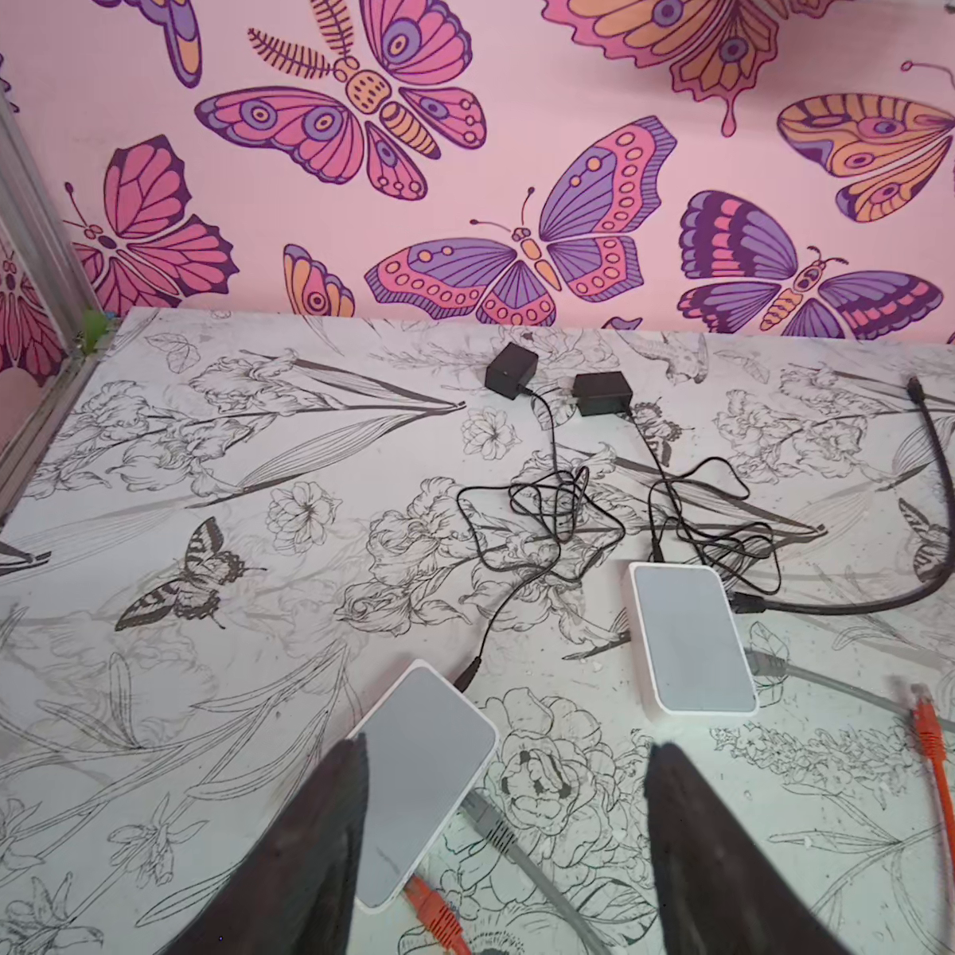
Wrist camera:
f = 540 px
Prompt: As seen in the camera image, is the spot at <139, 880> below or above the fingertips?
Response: below

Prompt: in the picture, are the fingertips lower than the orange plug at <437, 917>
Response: no

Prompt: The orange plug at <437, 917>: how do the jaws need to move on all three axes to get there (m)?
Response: 0.031 metres to the left, then 0.213 metres down, then 0.081 metres forward

